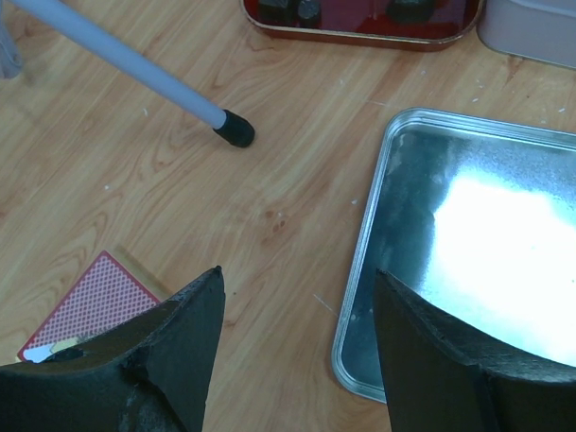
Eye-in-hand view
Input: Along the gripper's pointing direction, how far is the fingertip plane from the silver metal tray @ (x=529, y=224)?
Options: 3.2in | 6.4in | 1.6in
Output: 3.2in
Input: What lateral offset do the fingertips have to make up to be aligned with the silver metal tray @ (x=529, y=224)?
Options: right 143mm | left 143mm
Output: right 143mm
